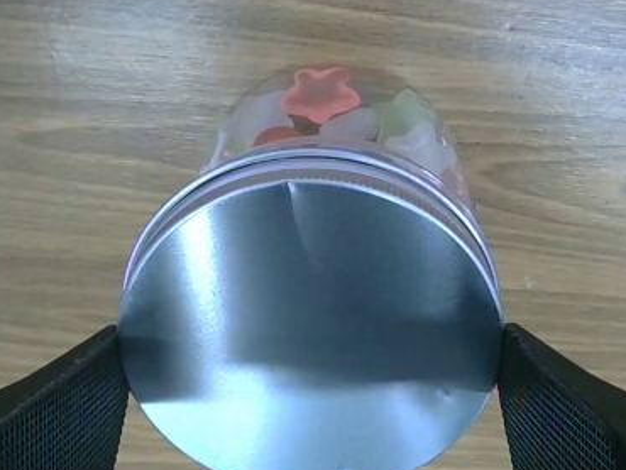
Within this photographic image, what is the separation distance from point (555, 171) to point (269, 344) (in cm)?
11.8

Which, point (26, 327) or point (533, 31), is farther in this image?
point (26, 327)

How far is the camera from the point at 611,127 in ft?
0.643

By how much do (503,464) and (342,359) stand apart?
0.594ft

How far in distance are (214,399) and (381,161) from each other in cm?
6.2

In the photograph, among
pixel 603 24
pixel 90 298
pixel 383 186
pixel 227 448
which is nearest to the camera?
pixel 383 186

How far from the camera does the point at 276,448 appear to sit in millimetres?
148

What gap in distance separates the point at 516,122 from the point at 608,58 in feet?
0.100

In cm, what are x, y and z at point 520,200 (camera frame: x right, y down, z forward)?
(6.7, -1.1, 21.1)

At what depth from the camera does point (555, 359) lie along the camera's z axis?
0.118 metres

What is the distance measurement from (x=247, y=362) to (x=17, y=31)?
122mm

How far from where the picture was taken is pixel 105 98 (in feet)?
0.660

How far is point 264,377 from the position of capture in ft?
0.454

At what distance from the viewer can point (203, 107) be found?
20.1 centimetres

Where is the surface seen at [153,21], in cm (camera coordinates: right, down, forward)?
(-4.4, -5.9, 18.8)

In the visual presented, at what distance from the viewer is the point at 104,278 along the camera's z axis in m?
0.238

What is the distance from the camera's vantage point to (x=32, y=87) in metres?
0.200

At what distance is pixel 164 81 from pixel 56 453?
0.393ft

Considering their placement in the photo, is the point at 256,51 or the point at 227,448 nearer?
the point at 227,448

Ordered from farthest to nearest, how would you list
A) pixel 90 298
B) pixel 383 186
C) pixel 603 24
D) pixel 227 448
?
1. pixel 90 298
2. pixel 603 24
3. pixel 227 448
4. pixel 383 186

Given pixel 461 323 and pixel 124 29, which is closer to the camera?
pixel 461 323

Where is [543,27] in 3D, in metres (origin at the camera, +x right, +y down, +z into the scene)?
(0.064, -0.057, 0.182)

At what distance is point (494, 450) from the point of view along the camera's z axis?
278mm
